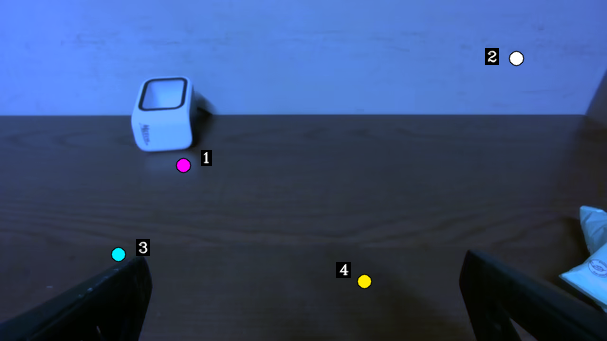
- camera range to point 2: 56.6 cm.
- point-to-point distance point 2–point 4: 53.6 cm.
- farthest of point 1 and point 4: Point 1.
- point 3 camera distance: 32.2 cm.
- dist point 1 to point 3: 17.2 cm.
